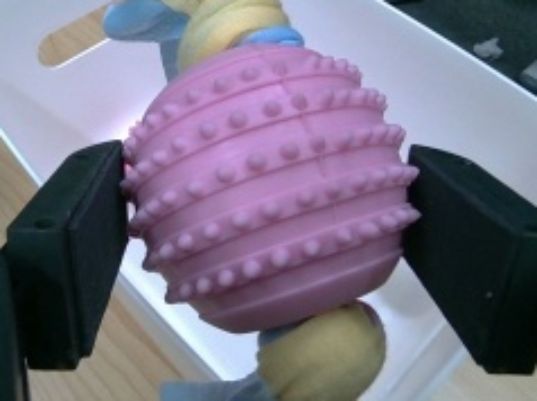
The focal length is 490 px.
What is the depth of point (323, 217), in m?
0.08
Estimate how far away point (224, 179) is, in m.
0.08
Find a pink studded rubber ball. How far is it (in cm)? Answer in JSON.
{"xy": [269, 176], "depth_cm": 7.9}
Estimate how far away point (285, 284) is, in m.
0.08
